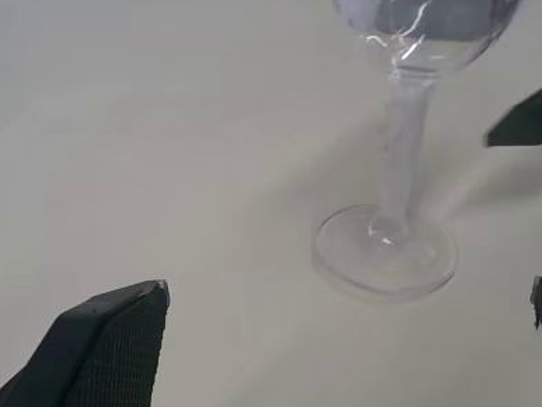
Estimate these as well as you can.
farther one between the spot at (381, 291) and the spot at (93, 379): the spot at (381, 291)
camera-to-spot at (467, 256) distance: 9.8 in
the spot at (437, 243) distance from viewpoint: 10.1 in
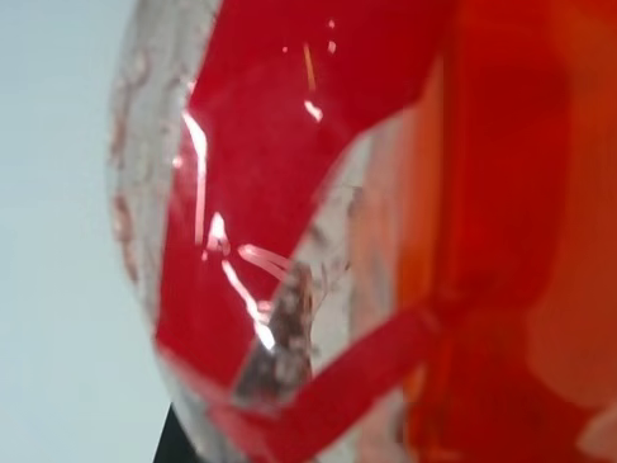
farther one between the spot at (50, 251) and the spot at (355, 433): the spot at (50, 251)
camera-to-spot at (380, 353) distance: 3.6 in
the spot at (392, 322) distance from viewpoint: 4.9 in
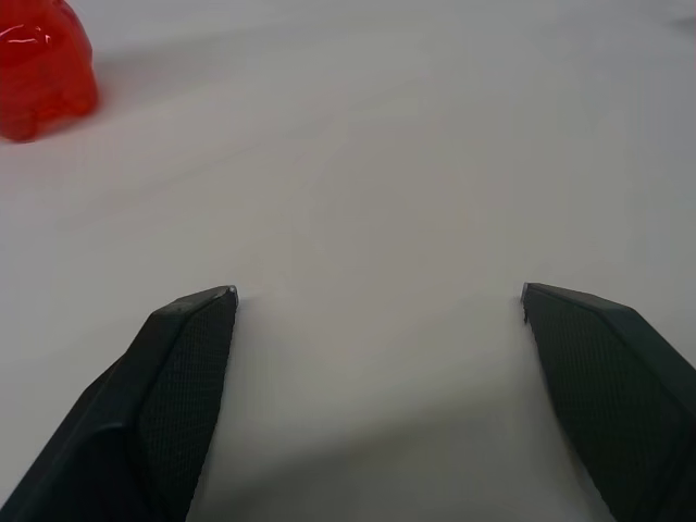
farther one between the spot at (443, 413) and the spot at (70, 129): the spot at (70, 129)
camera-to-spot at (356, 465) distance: 3.2 in
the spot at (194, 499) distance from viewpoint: 3.1 in
